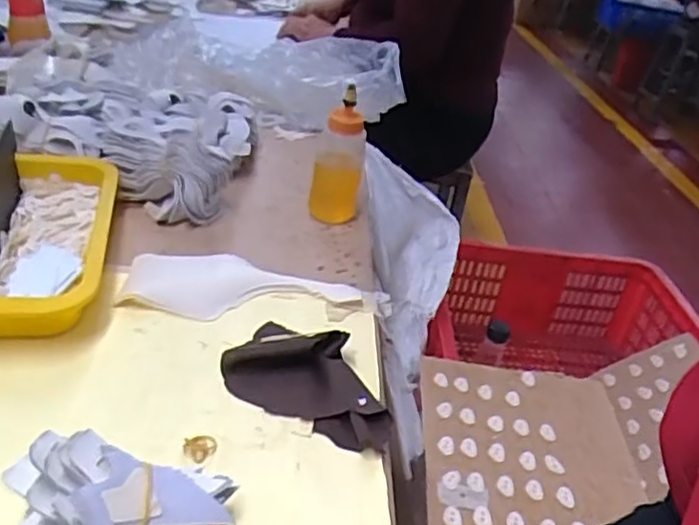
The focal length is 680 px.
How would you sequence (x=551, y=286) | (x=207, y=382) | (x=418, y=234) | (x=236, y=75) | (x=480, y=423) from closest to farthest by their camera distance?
(x=207, y=382) → (x=480, y=423) → (x=418, y=234) → (x=236, y=75) → (x=551, y=286)

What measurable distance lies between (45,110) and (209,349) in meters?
0.40

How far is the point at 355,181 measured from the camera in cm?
71.7

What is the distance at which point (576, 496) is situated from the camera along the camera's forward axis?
715 millimetres

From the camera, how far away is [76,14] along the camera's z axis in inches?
55.24

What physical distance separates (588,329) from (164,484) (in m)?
1.03

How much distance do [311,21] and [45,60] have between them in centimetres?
82.0

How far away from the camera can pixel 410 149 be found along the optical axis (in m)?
1.30

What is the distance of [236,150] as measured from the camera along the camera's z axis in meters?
0.76

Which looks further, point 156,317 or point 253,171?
point 253,171

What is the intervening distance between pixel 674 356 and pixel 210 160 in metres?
0.78

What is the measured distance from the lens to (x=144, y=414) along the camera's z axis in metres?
0.46

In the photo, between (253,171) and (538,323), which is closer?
(253,171)

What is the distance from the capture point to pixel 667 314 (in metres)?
1.13

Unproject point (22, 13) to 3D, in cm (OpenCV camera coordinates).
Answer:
(-57.4, -43.6, 119.3)

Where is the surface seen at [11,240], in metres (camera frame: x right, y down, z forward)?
(-0.286, -0.018, 0.574)

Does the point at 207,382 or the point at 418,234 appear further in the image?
the point at 418,234

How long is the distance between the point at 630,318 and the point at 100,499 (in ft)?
3.54

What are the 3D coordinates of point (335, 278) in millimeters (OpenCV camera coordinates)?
(-13, 15, 632)

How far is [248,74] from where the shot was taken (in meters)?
1.05

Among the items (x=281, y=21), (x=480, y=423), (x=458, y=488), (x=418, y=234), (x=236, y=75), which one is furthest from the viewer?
(x=281, y=21)

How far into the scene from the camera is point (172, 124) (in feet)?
2.57

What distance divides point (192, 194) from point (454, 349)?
0.73 meters
